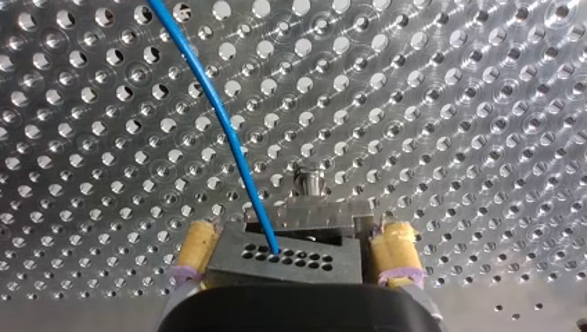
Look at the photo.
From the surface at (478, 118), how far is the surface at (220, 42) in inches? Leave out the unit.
6.1
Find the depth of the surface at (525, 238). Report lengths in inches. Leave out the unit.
11.4
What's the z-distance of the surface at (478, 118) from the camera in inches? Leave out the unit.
9.7
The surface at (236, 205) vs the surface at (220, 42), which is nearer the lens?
surface at (220, 42)
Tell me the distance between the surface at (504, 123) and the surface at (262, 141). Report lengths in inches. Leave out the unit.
5.7
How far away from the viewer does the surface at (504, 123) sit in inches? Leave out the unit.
9.7
